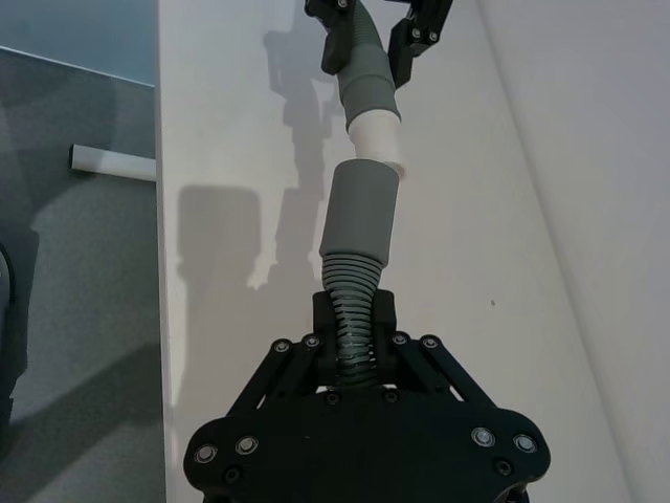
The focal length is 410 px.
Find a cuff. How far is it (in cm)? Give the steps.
Location: (360, 209)
Edges: (329, 204), (393, 216)
Apparent span = sqrt((393 - 329)^2 + (216 - 204)^2) = 65 px
True span ≈ 2.8 cm
Depth = focal length * true span / apparent span = 410 * 2.8 / 65 = 17.7 cm
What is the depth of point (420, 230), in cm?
40.3
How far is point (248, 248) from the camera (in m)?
0.31
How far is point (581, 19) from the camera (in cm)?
52.1
